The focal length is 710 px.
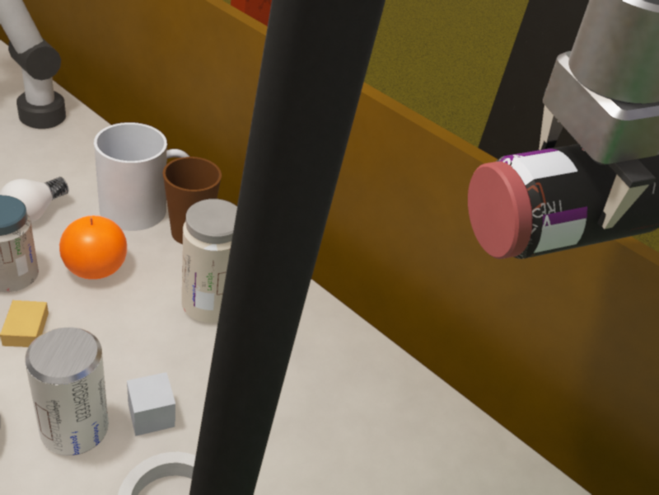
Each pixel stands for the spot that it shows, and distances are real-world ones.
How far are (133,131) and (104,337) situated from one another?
29.1 cm

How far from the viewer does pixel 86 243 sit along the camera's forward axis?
83.1cm

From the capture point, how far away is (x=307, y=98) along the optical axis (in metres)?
0.27

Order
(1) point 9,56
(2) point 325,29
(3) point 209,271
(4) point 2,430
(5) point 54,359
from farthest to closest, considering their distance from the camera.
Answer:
1. (1) point 9,56
2. (3) point 209,271
3. (4) point 2,430
4. (5) point 54,359
5. (2) point 325,29

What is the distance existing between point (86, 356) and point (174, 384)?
6.16 inches

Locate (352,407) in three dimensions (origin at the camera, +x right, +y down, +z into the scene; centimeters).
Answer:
(2.6, 17.9, 79.6)

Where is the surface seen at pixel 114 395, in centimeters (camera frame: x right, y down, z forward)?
(-23.0, 15.8, 76.0)

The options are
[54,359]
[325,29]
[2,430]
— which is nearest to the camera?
[325,29]

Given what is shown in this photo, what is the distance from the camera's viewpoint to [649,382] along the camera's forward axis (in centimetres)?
72.9

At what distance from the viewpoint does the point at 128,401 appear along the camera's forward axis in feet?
2.46

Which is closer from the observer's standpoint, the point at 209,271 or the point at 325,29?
the point at 325,29

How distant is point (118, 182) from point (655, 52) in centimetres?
66.0

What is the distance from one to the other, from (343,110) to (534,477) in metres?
0.61

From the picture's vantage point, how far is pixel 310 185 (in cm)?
29.2

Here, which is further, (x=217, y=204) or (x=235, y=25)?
(x=235, y=25)

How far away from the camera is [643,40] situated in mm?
436

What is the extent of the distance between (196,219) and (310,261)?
47.0 centimetres

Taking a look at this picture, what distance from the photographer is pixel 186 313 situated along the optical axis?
85.2 centimetres

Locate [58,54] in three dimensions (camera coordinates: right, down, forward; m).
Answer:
(-0.396, -0.280, 1.038)

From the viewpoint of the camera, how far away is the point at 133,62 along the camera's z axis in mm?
1130

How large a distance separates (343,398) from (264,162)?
55.5cm

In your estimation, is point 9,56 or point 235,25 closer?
point 235,25

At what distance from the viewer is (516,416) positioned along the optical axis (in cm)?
88.0
